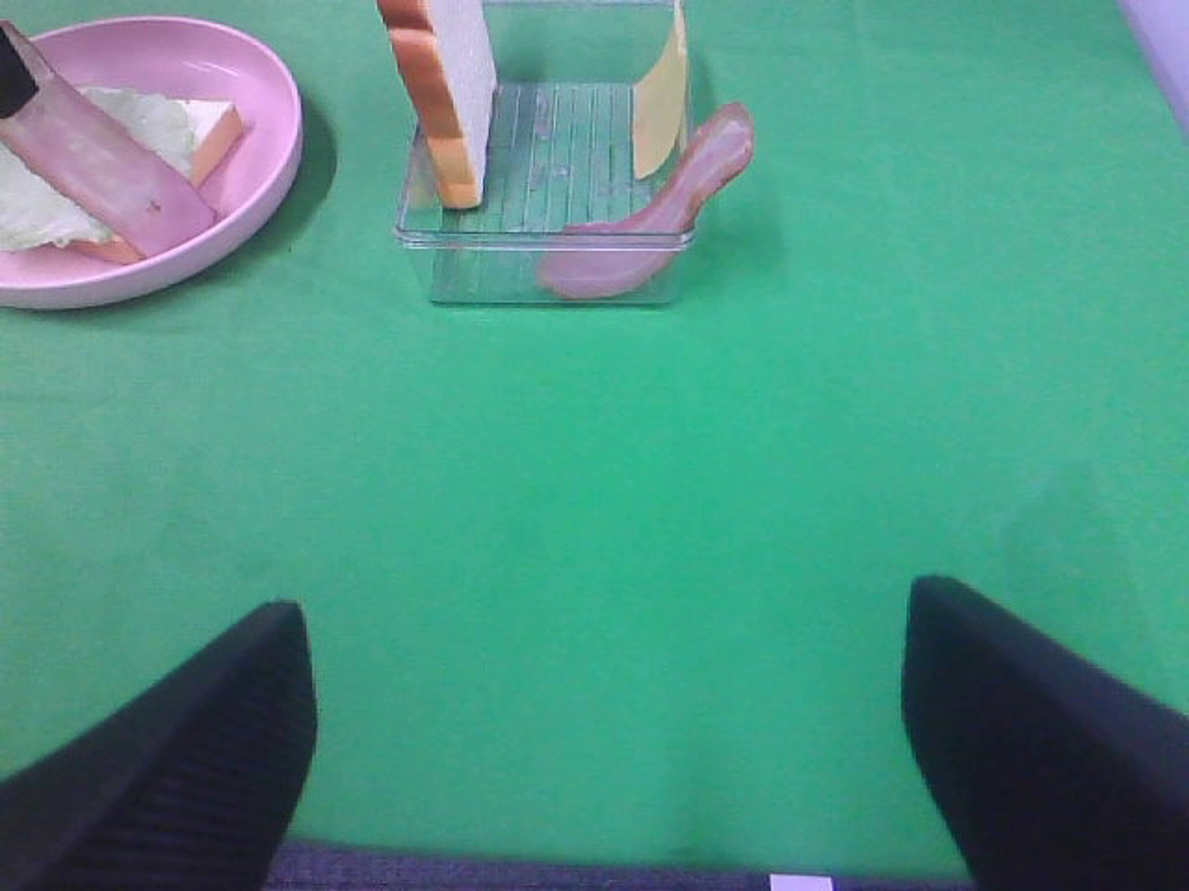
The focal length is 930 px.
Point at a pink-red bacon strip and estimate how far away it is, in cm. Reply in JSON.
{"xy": [80, 149], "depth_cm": 41.0}
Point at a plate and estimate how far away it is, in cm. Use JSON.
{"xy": [155, 54], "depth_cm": 52.9}
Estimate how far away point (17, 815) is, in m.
0.072
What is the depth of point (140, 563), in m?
0.359
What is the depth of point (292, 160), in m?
0.467
